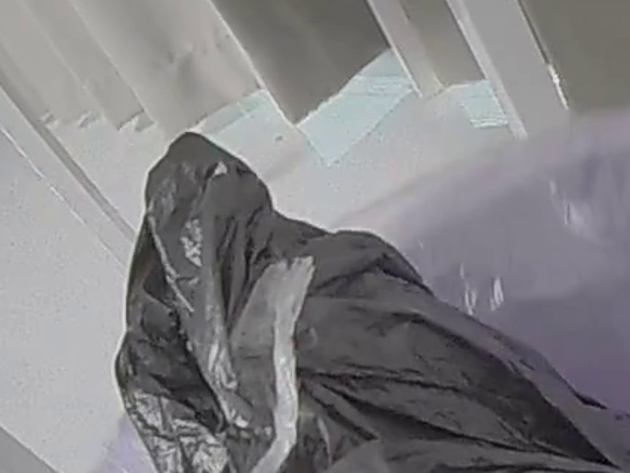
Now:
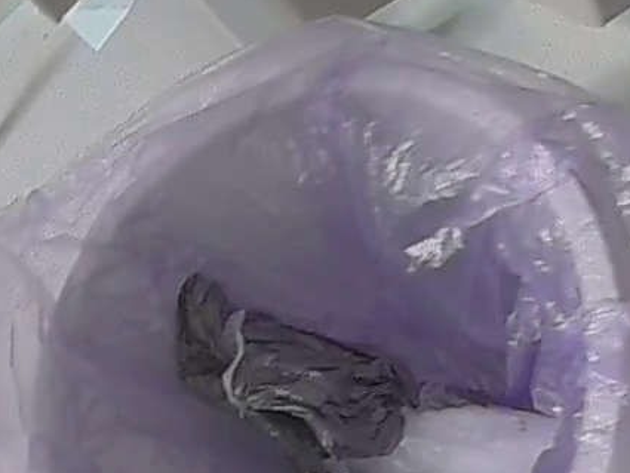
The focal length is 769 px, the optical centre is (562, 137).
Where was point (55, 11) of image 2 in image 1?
[295, 111]
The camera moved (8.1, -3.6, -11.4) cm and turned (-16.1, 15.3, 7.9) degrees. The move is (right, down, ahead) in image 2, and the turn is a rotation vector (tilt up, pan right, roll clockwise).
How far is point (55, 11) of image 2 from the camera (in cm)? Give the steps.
In image 1: (295, 111)
Lens distortion: too large to triangulate
Estimated depth: about 74.8 cm
